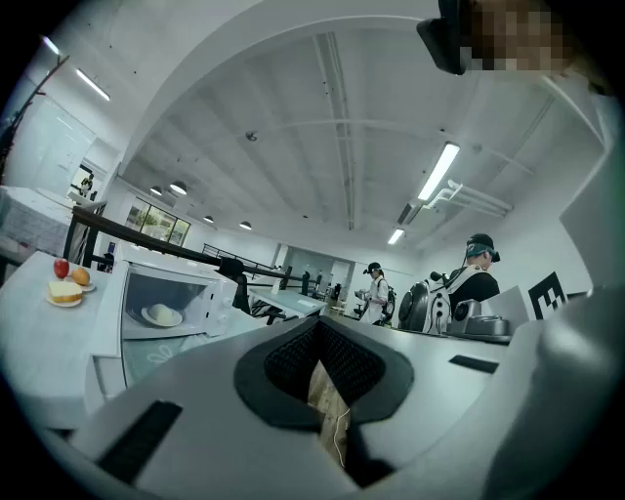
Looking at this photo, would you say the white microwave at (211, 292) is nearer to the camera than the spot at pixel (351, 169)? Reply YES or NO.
YES
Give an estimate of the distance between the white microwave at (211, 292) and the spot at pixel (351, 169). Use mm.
around 3223 millimeters
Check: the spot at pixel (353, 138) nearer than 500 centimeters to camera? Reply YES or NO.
YES
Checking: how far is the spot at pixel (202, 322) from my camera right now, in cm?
around 47.8 centimeters
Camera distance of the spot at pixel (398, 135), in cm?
around 184.9 centimeters
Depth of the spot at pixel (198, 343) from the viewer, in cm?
around 41.3 centimeters
